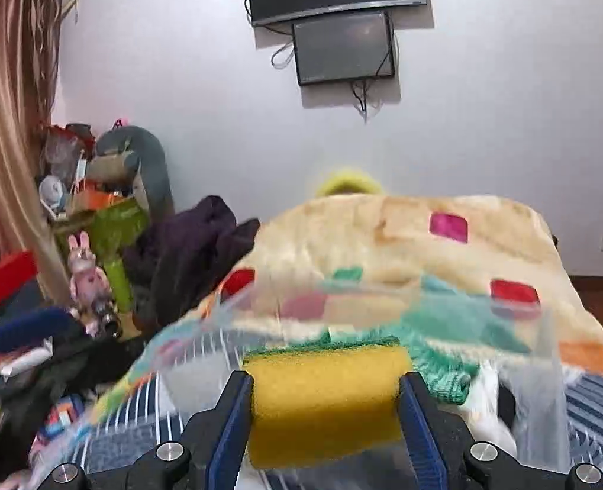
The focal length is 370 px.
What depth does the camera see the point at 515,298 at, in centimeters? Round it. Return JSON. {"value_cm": 50}
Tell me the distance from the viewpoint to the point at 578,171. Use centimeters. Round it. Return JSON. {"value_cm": 126}
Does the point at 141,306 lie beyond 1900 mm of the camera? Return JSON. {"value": false}
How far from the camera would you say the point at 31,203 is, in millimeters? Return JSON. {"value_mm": 1486}
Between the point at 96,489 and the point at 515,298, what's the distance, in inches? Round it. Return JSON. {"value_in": 23}
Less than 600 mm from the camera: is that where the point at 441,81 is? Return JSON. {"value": false}
